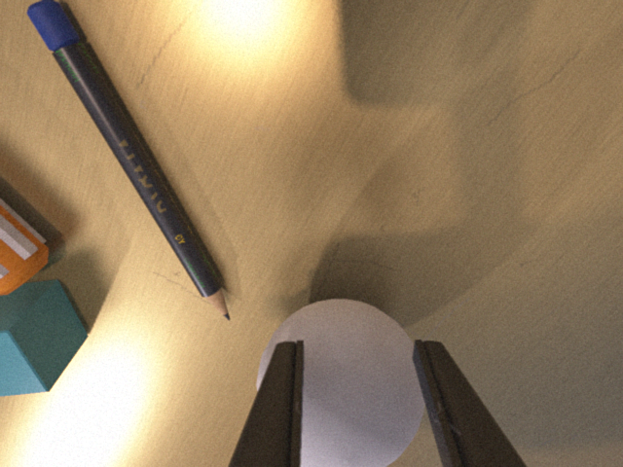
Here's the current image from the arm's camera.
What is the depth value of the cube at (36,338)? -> 12.4 centimeters, roughly.
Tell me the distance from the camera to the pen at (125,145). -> Somewhere near 10.7 centimeters.
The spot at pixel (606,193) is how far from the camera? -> The depth is 11.9 centimeters.
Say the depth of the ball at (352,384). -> Looks like 9.9 centimeters.
